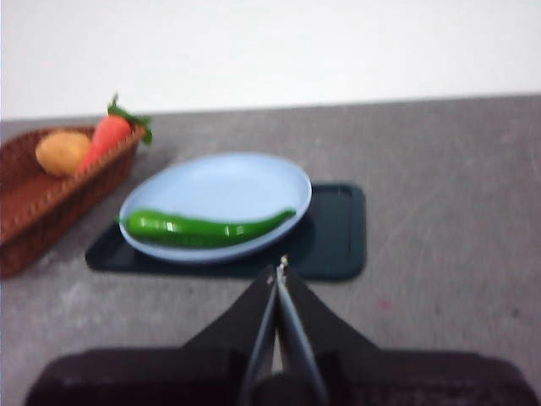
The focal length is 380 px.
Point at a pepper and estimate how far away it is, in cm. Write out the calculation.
Position in the image: (150, 226)
Endpoints: (126, 228), (275, 227)
Size in pixels = √((275 − 126)² + (228 − 227)²) = 149 px
True size ≈ 13.8 cm
Distance = focal length × true size / size in pixels = 380 × 13.8 / 149 = 35.2 cm
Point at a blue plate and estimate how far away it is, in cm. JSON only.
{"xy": [237, 186], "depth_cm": 46.3}
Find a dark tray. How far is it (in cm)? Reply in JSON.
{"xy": [325, 245], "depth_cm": 35.9}
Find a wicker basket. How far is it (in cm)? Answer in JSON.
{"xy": [42, 205], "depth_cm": 35.6}
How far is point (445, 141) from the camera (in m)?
0.530
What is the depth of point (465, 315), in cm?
27.8
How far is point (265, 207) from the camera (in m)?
0.419
